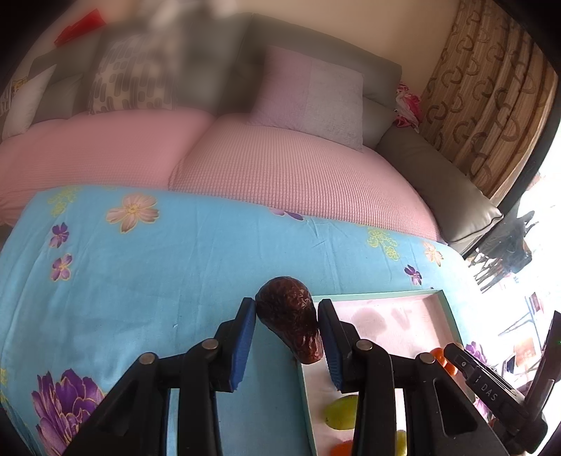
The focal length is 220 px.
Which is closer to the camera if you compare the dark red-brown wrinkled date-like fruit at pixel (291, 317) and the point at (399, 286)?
the dark red-brown wrinkled date-like fruit at pixel (291, 317)
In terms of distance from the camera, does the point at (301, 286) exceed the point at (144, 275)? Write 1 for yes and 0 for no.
0
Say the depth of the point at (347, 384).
6.0 cm
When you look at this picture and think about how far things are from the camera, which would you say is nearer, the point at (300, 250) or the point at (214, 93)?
the point at (300, 250)
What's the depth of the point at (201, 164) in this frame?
39.8 cm
